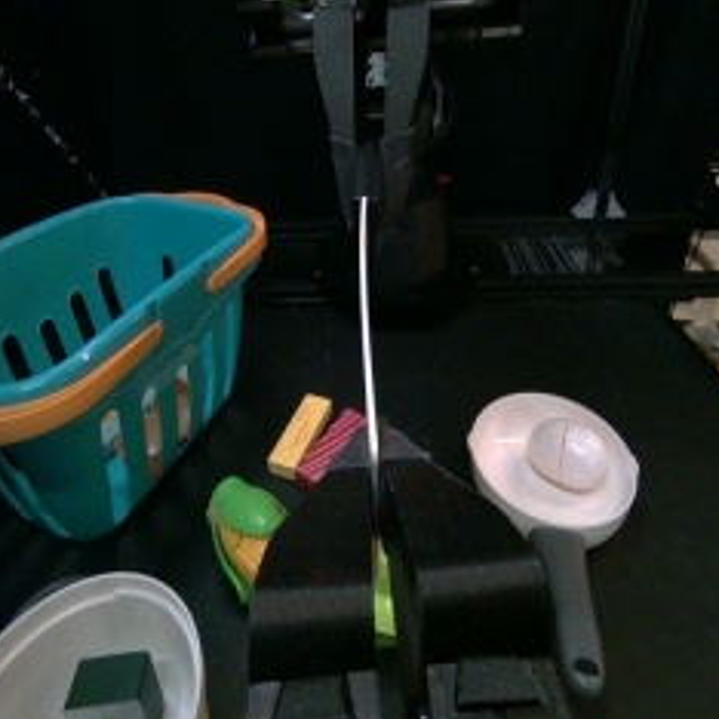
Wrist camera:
From the look of it, the pan at pixel (x=554, y=459) is 14 inches from the camera.
Between the spot at (x=640, y=149) and the spot at (x=247, y=265), the object deeper in the scene is the spot at (x=640, y=149).
The distance from the camera to the spot at (x=195, y=376) minus the distance to the spot at (x=47, y=649) comes out to 5 inches.
